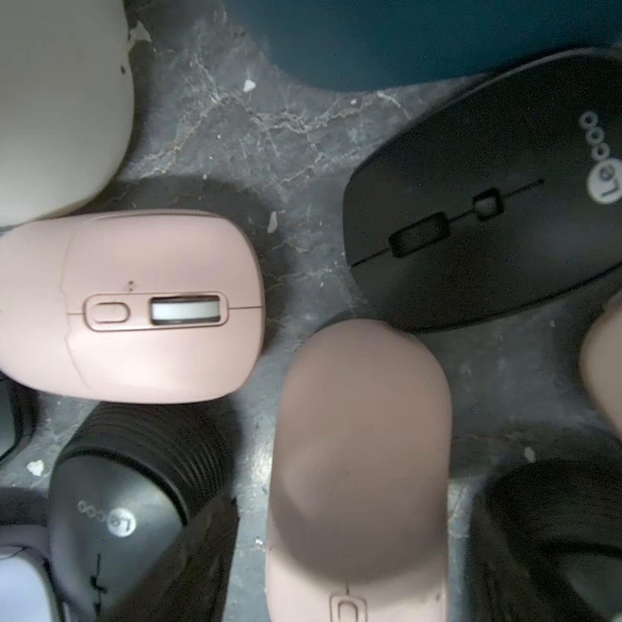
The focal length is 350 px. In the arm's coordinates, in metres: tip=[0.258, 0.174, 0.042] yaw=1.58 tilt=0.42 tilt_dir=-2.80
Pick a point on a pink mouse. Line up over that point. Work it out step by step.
Pink mouse: pixel (362, 457)
Going straight down, the gripper lands at: (358, 510)
Offset right in the image ≈ 0.001 m
Offset up in the image ≈ 0.014 m
Image right, in the arm's axes = (cos(yaw), sin(yaw)) = (cos(1.58), sin(1.58)) = (-0.009, 1.000)
Image up, in the arm's axes = (-sin(yaw), cos(yaw)) = (-1.000, -0.009)
Move = offset right × image right + offset up × image up = 0.001 × (-0.009, 1.000) + 0.014 × (-1.000, -0.009) = (-0.014, 0.001) m
Target = tip + move = (0.258, 0.174) + (-0.014, 0.001) = (0.244, 0.175) m
Length of the move = √((-0.014)² + 0.001²) = 0.014 m
Lined up before moving (within 0.02 m)? 0.014 < 0.02, so yes
